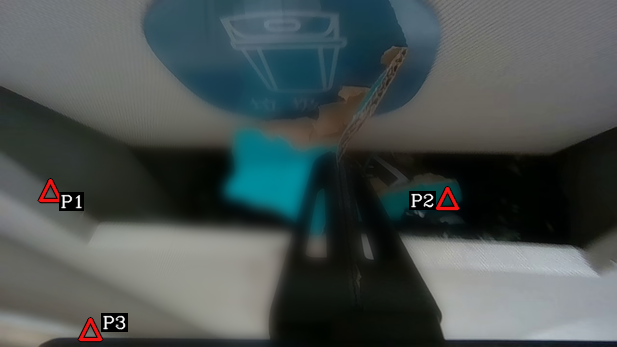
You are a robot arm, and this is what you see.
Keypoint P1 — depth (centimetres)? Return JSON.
{"value_cm": 17.8}
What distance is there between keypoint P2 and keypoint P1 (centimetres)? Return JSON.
{"value_cm": 30.7}
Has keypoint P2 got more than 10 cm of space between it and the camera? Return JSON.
{"value": true}
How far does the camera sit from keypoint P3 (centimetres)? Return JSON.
{"value_cm": 26.9}
